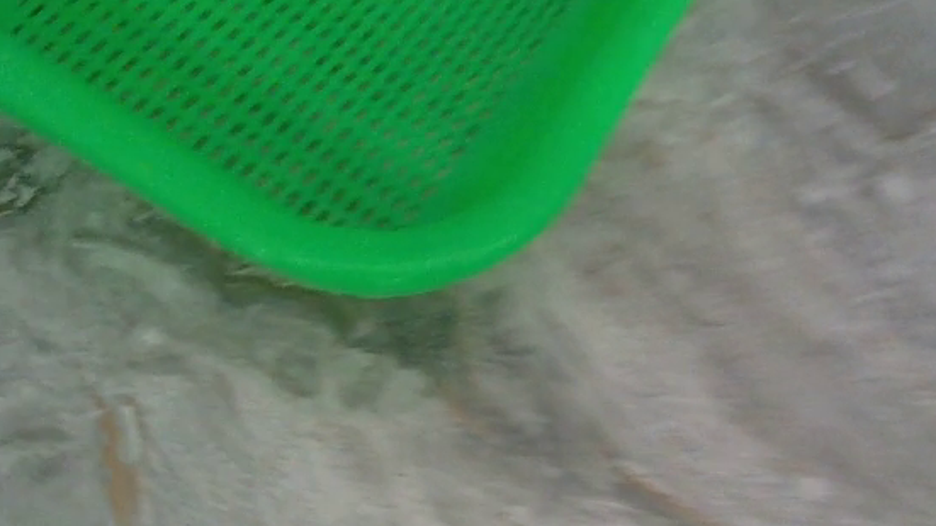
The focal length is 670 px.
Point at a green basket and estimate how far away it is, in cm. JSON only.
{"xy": [369, 107], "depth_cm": 27.1}
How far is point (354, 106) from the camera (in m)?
0.270
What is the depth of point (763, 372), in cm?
29.4
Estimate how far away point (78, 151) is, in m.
0.153
